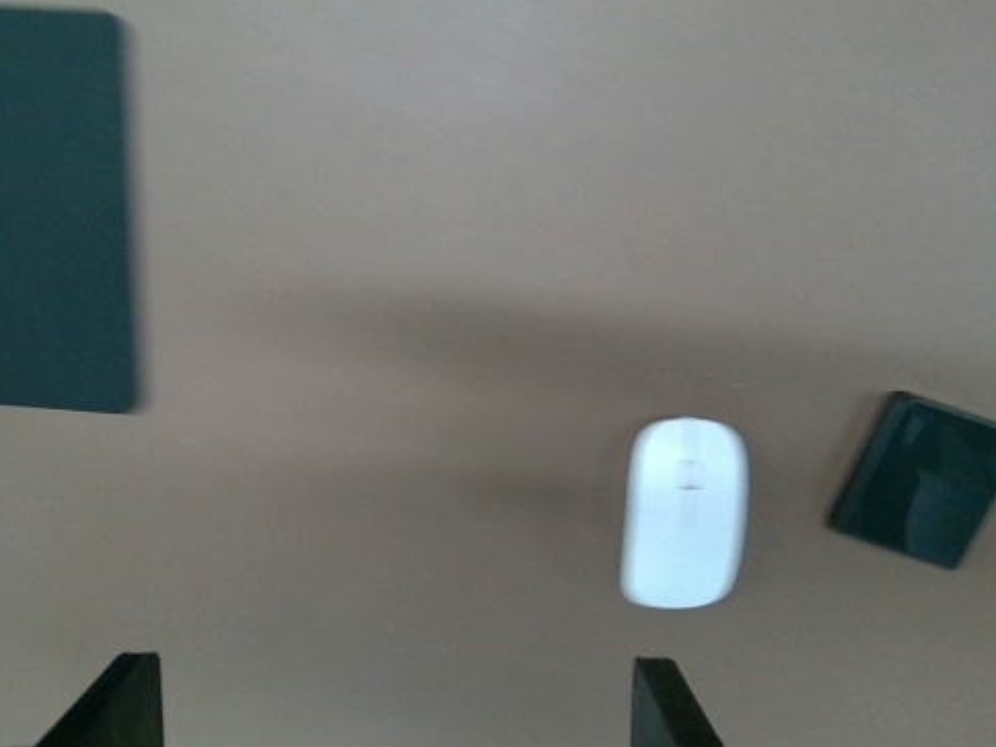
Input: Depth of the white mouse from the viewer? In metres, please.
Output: 0.428 metres
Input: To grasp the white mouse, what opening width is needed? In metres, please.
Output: 0.063 metres
